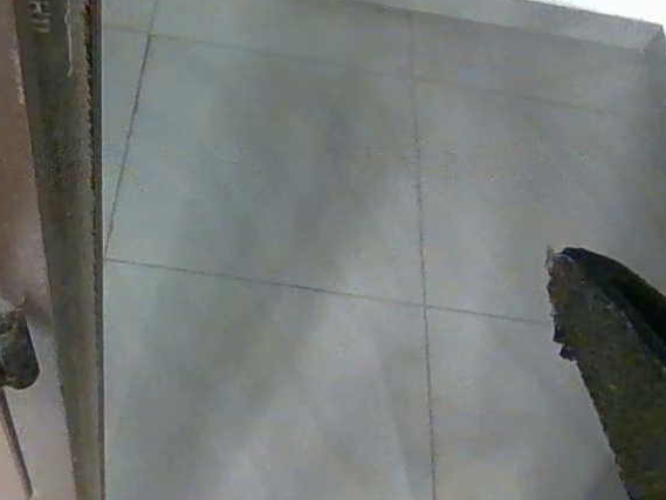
estimated depth of the spot at (523, 176) (feet): 5.1
the spot at (213, 209) distance from lens (feet): 4.5
the spot at (402, 59) depth (feet): 5.4
shallower of the spot at (204, 307) and the spot at (661, 4): spot at (204, 307)
straight-line distance the spot at (171, 435) to the spot at (294, 64) (feet): 2.7
the spot at (294, 64) or the spot at (171, 435) farther away: spot at (294, 64)
straight-line distance the spot at (661, 4) to the spot at (213, 209) (feet): 3.9
